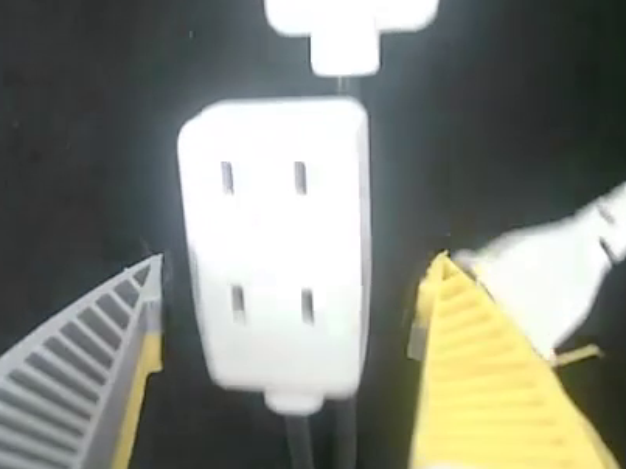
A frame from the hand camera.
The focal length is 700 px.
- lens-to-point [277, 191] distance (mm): 105
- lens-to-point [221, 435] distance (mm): 142
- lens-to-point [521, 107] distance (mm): 127
